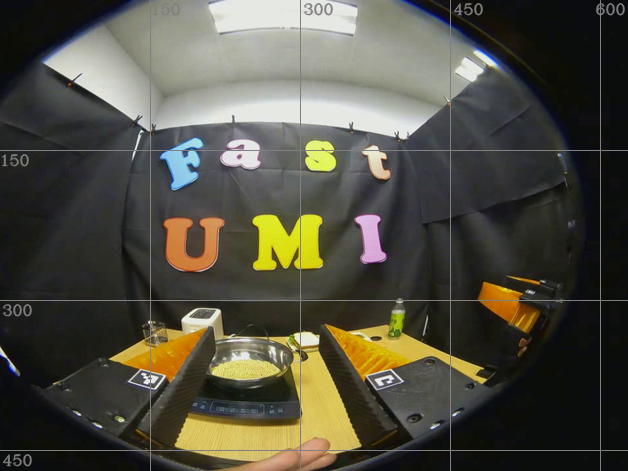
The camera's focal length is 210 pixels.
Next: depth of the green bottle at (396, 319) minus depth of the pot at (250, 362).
About 0.244 m.

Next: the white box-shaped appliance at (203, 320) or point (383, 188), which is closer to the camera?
The white box-shaped appliance at (203, 320).

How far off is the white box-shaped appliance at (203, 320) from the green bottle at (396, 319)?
About 0.714 m.

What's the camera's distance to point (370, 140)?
About 1.225 m.

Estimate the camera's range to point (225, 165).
About 0.995 m.

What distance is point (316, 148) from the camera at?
About 1.131 m.

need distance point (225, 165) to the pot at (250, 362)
About 1.038 m.

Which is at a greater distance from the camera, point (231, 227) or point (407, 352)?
Point (231, 227).

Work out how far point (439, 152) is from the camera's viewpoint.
About 1.011 m.

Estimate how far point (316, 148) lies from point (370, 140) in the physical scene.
About 0.404 m.

